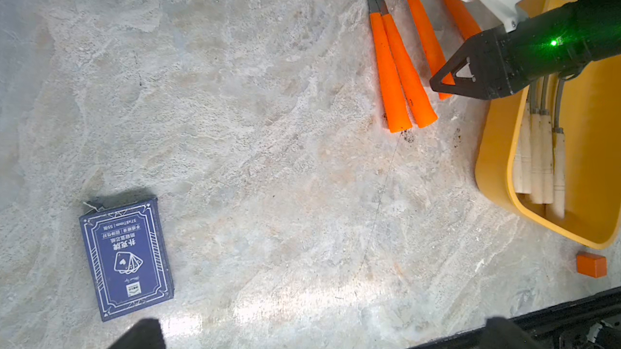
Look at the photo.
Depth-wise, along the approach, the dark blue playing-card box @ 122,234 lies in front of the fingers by 0.166 metres.
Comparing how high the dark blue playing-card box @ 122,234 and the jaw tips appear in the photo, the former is higher.
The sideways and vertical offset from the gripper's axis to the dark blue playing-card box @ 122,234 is 0.179 metres to the left and 0.112 metres down.
